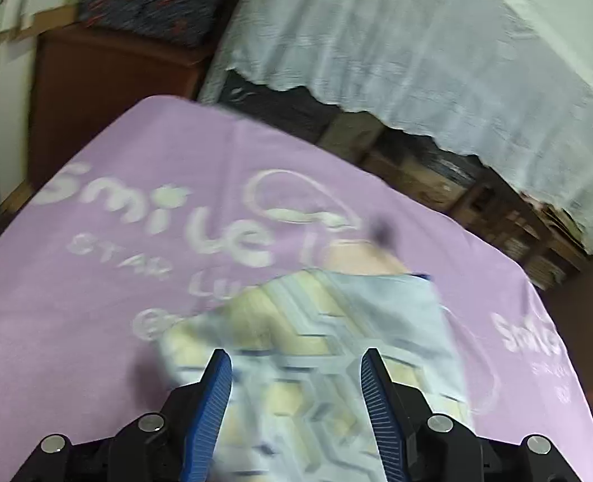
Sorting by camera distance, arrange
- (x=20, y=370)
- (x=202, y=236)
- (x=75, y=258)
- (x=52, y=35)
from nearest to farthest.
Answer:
(x=20, y=370), (x=75, y=258), (x=202, y=236), (x=52, y=35)

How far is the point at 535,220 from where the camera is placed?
854mm

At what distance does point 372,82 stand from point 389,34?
15.7 centimetres

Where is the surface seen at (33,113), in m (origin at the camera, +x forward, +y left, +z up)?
(0.908, 0.933, 0.479)

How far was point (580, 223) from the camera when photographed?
115.1 cm

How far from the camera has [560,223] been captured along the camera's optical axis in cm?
116.9

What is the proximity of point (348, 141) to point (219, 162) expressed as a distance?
2.702 ft

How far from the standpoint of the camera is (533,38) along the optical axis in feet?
2.554

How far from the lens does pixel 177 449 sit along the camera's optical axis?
6.7 cm

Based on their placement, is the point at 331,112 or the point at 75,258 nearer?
the point at 75,258

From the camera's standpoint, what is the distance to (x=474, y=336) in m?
0.396

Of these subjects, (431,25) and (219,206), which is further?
(431,25)

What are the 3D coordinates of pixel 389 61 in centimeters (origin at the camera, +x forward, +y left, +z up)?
(87.1, -26.2, 51.9)

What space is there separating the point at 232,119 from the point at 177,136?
130 millimetres

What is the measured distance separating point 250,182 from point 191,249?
14.8 centimetres

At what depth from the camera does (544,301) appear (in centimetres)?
143.5

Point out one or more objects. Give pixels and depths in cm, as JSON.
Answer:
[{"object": "fuzzy lilac blanket", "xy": [33, 338], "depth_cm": 16.5}]

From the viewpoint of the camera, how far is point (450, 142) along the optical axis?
41.23 inches
